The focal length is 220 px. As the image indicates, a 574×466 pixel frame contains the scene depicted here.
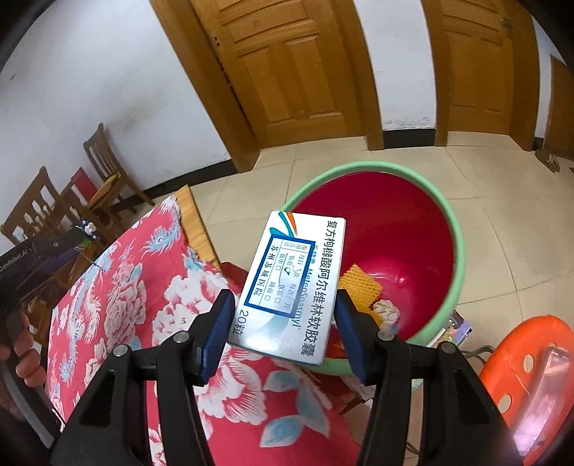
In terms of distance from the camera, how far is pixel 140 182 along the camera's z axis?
65.78 inches

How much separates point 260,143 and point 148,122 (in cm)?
88.2

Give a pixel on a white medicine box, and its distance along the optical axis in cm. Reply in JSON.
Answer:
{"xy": [290, 283], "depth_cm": 11.2}

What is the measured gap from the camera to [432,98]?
0.833 meters

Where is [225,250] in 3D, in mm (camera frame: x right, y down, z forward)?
(-299, 63, 1083)

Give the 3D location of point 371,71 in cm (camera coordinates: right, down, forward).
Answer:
(43.7, -83.7, 81.5)

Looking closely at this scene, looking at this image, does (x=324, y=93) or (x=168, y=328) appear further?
(x=324, y=93)

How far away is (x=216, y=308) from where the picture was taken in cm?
9.1

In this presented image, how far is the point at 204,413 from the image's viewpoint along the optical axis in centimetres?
13.3

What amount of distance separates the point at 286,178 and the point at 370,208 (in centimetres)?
102.4

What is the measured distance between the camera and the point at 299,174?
4.144 ft

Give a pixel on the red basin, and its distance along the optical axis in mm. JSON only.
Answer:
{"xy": [412, 229], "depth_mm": 287}

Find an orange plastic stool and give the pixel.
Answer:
(530, 376)

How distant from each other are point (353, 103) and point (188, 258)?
4.537ft

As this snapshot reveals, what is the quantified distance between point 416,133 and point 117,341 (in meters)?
1.505

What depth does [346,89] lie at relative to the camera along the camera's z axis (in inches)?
43.49

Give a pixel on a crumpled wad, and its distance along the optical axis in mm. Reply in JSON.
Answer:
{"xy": [387, 310], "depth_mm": 340}

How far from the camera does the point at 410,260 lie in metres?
0.357

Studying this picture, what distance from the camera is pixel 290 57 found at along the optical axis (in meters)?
1.010

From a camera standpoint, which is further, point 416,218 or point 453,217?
point 416,218

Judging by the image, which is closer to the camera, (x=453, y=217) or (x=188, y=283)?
(x=453, y=217)
